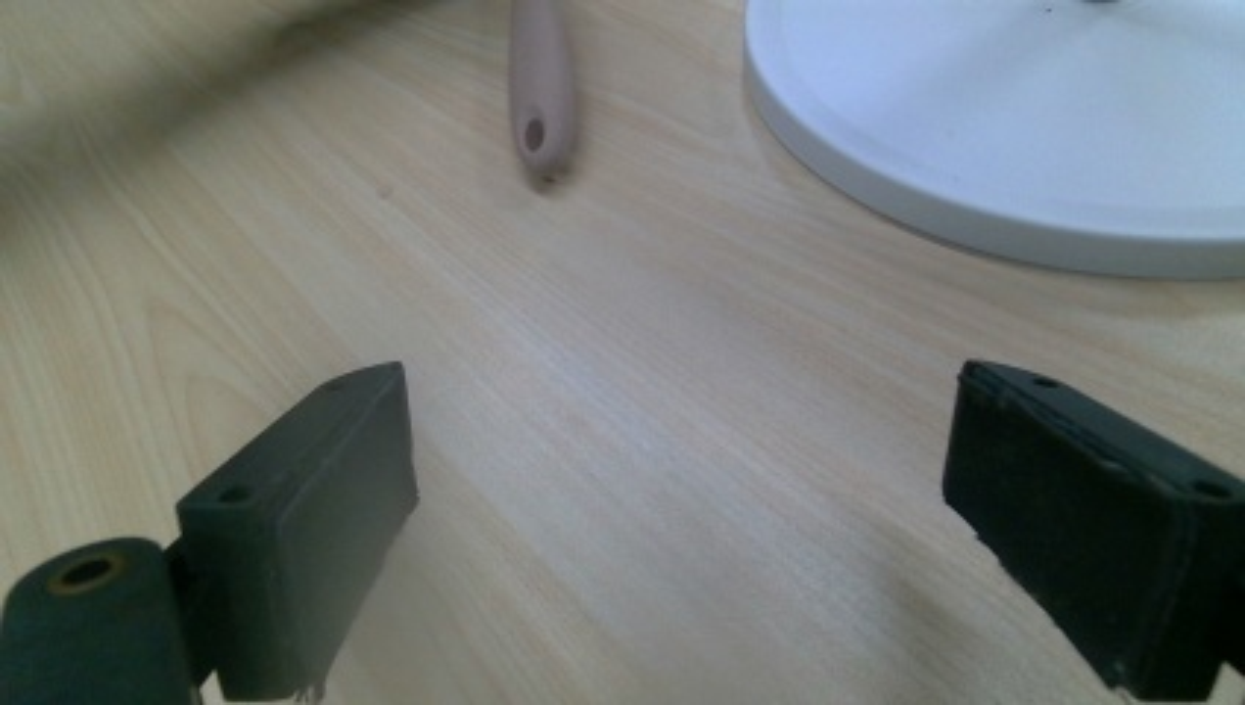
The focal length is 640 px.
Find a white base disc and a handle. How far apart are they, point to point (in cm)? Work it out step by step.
White base disc: at (1026, 124), depth ≈ 16.1 cm
Handle: at (541, 83), depth ≈ 20.5 cm
Gap across the image ≈ 13.2 cm
Depth gap = 20.5 - 16.1 = 4.4 cm
Distance = √(gap across the image² + depth gap²) = √(13.2² + 4.4²) = 13.9 cm
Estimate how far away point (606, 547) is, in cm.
13.1
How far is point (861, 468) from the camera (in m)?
0.13
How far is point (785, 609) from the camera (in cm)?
11.8
